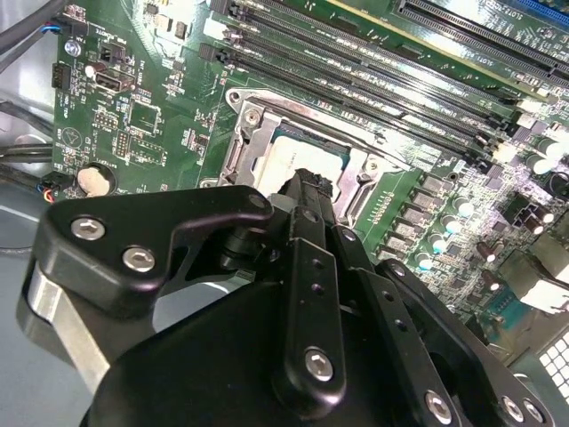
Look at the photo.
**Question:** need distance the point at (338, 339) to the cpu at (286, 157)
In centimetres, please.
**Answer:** 13 cm

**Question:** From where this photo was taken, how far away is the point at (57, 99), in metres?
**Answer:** 0.20 m

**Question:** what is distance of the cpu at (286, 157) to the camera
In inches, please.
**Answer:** 7 in

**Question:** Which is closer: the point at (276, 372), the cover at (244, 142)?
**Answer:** The point at (276, 372)

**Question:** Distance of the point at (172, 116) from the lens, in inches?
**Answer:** 8 in

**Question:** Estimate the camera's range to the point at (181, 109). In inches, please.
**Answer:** 8 in

